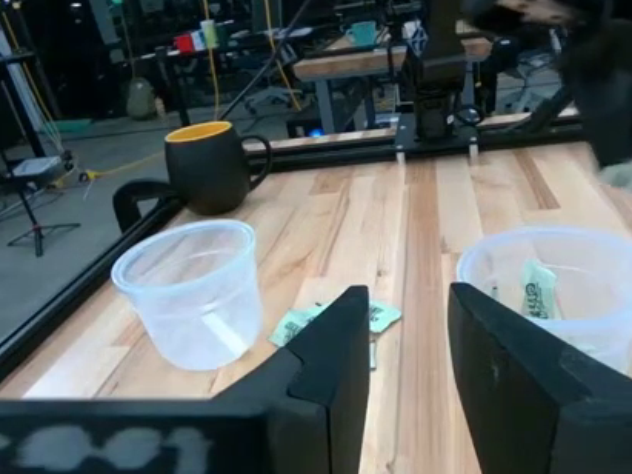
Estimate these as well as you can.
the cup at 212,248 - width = 3.4 inches
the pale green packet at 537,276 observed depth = 11.2 inches
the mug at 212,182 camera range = 24.7 inches
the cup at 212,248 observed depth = 16.3 inches
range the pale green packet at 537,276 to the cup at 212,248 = 10.3 inches
